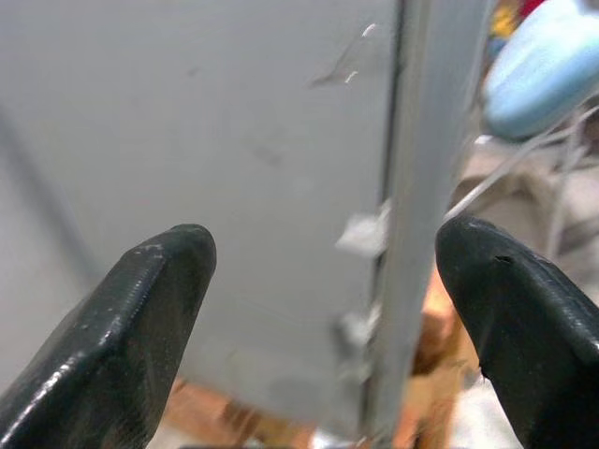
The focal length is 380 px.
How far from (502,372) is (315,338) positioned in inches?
15.11

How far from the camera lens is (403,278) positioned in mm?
328

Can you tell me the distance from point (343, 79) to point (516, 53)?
1057mm

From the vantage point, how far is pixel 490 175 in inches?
38.15

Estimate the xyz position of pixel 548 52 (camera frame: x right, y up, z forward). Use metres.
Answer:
(0.567, 0.394, 0.870)

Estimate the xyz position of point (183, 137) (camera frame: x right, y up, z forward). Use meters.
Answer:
(-0.103, 0.074, 0.330)

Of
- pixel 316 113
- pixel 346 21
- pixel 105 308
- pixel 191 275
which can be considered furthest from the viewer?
pixel 316 113

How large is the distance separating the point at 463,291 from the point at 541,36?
3.741 ft

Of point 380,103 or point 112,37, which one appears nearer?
point 380,103

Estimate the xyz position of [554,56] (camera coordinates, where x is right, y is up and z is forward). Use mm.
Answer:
(562, 373, 842)

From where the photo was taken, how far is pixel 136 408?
64mm

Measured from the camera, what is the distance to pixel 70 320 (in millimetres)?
61

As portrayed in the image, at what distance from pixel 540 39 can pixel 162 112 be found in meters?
1.020

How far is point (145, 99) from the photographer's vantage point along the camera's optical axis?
0.320m

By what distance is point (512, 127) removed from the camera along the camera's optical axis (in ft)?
2.890

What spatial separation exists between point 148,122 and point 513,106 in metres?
0.840

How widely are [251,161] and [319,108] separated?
8.3cm

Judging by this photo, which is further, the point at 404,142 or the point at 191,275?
the point at 404,142

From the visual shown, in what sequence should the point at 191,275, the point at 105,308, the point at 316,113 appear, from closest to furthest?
the point at 105,308, the point at 191,275, the point at 316,113

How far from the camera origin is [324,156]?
0.913 feet

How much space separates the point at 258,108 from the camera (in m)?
0.277

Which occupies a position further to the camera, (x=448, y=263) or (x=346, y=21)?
(x=346, y=21)

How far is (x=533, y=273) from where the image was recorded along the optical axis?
0.069 m
